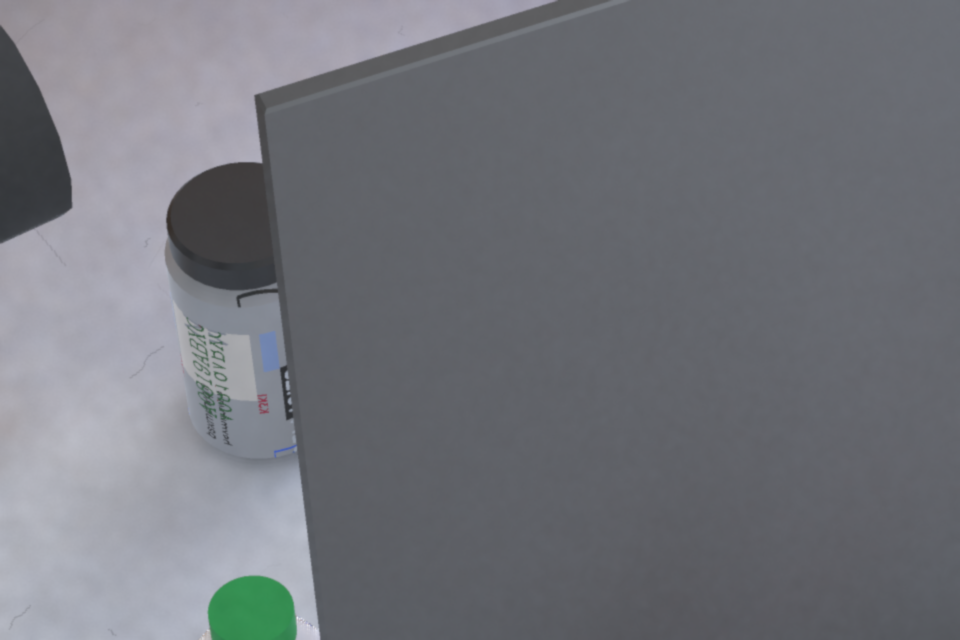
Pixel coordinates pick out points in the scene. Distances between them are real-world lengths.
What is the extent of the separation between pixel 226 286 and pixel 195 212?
0.033 metres

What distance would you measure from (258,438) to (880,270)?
0.392 metres

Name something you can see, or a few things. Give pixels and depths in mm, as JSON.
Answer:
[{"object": "jar", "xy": [229, 312], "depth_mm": 1305}]

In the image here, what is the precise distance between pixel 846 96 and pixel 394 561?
0.200m

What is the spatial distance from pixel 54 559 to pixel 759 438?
380mm

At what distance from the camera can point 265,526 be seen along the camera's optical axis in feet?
4.444

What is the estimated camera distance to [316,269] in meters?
0.935

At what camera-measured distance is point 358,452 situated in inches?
39.26

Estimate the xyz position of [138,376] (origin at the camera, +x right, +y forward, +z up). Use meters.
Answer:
(-0.140, 1.409, -0.023)

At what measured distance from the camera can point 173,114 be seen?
1510mm

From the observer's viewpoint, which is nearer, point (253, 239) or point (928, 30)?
point (928, 30)

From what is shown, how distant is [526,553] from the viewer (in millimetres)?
1064

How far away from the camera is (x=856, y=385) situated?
1.070 m

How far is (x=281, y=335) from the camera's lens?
1319 mm

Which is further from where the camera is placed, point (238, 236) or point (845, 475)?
point (238, 236)

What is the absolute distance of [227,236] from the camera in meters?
1.300

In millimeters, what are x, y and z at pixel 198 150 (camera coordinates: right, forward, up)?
(-122, 1494, 74)

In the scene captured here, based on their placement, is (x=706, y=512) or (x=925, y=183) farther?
(x=706, y=512)
